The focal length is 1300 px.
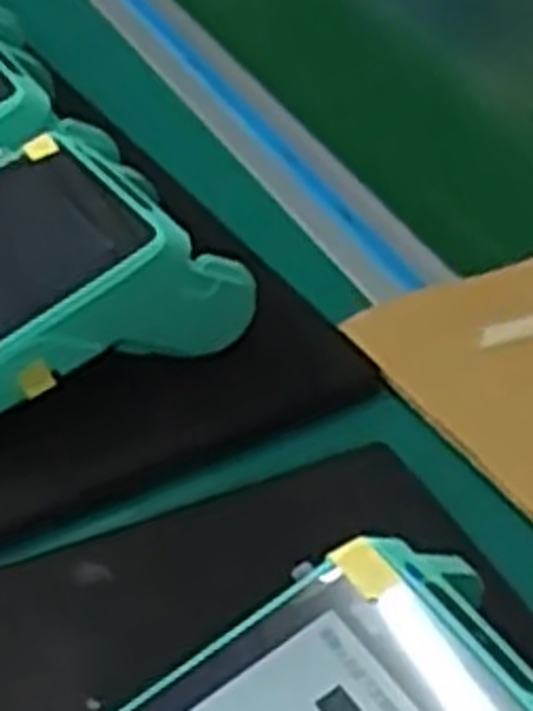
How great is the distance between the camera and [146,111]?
0.929 meters

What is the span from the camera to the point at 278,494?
41.1cm

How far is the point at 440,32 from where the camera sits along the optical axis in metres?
0.975

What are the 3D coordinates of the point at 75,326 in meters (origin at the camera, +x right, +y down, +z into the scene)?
(-0.060, -0.009, 0.403)

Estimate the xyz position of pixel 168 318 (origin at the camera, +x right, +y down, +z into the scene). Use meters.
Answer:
(-0.032, -0.012, 0.427)

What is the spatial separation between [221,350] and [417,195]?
64.3 centimetres

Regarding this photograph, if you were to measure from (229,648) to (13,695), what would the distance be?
0.247ft

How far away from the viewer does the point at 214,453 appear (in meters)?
0.437

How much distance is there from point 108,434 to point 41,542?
49 mm

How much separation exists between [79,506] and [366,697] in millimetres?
138

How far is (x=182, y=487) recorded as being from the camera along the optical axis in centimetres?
41.6

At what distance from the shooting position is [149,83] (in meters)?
0.921

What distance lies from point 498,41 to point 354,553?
2.442 ft

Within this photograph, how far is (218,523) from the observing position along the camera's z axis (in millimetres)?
399

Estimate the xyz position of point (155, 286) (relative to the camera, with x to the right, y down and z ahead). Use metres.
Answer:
(-0.035, -0.022, 0.415)

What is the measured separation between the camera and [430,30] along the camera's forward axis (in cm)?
96.6

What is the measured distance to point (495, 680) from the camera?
0.295m

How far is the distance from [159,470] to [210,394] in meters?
0.036
